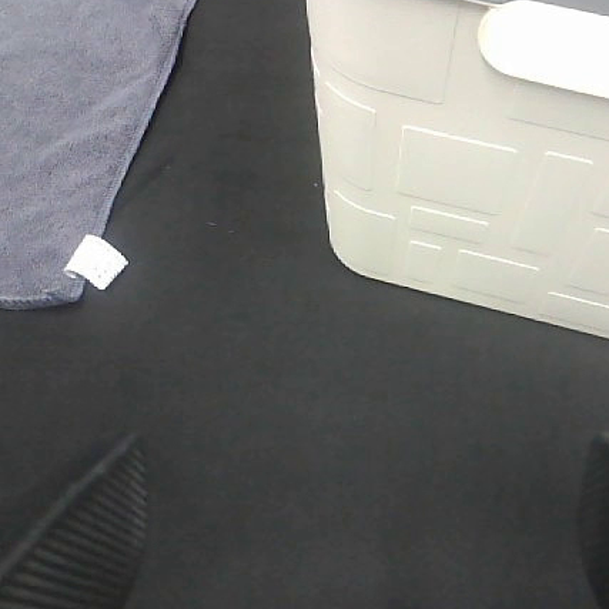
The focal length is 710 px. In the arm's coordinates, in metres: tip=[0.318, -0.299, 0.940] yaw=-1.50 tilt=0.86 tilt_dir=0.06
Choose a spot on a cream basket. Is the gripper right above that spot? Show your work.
Cream basket: at (551, 196)
Where the gripper would land: (349, 604)
Error right in the picture ≈ 0.082 m
Error up in the picture ≈ 0.147 m
Picture right, in the arm's axes = (cos(yaw), sin(yaw)) = (cos(-1.50), sin(-1.50)) = (0.071, -0.997)
Picture up, in the arm's axes = (-sin(yaw), cos(yaw)) = (0.997, 0.071)
Move = error right * picture right + error up * picture up = 0.082 * (0.071, -0.997) + 0.147 * (0.997, 0.071) = (0.152, -0.071) m
Target = tip + move = (0.318, -0.299) + (0.152, -0.071) = (0.470, -0.370) m
Distance to move = sqrt(0.152^2 + (-0.071)^2) = 0.168 m
Lined up (within 0.02 m)? 0.168 >= 0.02, so no
